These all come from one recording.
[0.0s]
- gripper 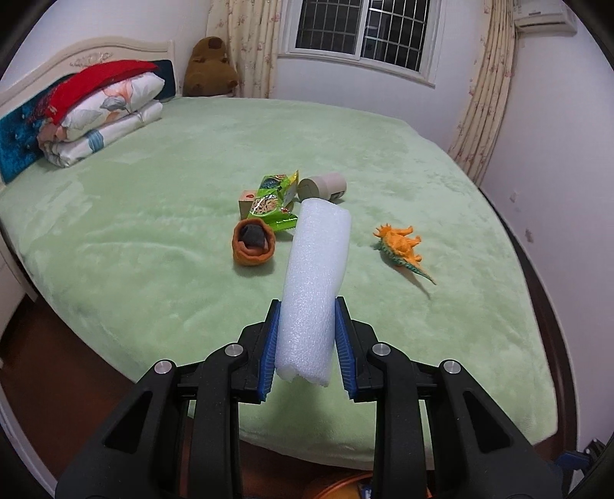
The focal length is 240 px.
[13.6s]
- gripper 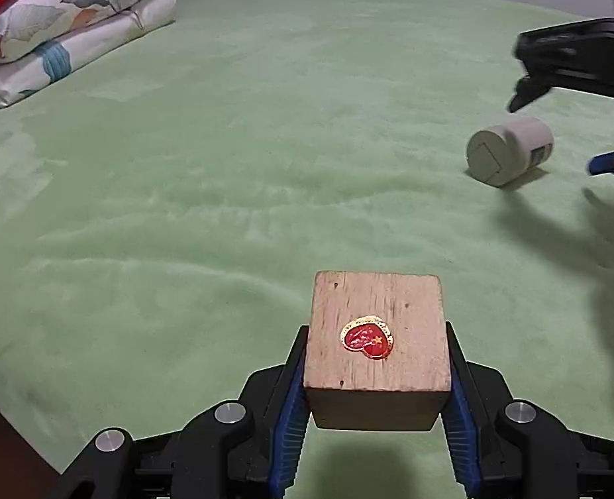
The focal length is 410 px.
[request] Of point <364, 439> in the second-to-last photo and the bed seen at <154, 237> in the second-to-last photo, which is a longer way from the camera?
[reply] the bed seen at <154, 237> in the second-to-last photo
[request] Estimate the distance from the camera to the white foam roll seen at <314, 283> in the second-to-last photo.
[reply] 0.120 m
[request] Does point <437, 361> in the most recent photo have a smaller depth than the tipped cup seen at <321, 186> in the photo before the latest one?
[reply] yes
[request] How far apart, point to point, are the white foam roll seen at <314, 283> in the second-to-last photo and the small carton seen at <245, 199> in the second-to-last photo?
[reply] 0.242 m
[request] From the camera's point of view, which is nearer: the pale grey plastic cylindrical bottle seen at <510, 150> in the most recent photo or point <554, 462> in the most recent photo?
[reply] point <554, 462> in the most recent photo
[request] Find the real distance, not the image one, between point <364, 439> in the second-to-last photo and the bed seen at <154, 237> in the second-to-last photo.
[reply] 0.343 m
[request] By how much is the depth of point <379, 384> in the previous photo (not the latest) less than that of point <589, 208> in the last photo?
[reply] 0.213 m
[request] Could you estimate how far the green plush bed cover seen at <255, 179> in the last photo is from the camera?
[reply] 0.340 m
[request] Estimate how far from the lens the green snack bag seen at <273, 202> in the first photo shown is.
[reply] 0.307 m
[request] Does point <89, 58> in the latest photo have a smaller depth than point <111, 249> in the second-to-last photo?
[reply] no
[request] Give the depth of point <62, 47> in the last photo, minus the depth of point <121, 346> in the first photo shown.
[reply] 0.633 m
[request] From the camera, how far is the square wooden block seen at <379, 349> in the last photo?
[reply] 0.095 m
